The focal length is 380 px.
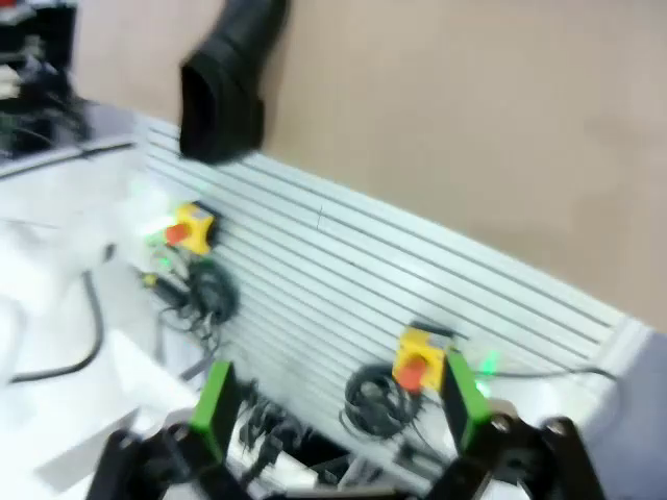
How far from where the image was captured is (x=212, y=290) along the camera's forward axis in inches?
30.81

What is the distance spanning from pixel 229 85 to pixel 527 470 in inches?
14.61

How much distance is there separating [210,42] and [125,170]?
81.7cm

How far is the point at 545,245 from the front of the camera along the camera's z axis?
12.47 inches

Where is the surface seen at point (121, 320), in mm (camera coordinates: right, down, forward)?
(-664, 196, 1048)

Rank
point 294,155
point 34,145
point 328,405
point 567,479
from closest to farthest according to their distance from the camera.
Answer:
point 567,479
point 294,155
point 328,405
point 34,145

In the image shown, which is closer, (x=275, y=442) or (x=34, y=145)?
(x=275, y=442)

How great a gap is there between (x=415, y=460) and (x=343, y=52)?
0.687 m

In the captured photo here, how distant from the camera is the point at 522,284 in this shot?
0.472m

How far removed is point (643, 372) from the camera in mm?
1003

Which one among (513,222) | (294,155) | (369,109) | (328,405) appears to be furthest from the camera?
(328,405)

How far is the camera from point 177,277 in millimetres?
807

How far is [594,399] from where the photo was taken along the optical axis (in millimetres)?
452

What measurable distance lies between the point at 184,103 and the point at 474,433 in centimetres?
39.3

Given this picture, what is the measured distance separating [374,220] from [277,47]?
0.283 meters

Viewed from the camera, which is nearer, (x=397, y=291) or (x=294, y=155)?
(x=294, y=155)

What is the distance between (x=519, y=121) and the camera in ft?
0.948

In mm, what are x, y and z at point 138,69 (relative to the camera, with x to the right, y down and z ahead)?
(-314, -303, 498)

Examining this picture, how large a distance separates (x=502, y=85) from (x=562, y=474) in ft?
1.013

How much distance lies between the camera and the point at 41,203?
791 mm

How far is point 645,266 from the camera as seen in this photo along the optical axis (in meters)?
0.267

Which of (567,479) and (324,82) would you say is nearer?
(567,479)

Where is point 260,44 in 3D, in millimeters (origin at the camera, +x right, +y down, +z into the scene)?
(-74, -216, 336)
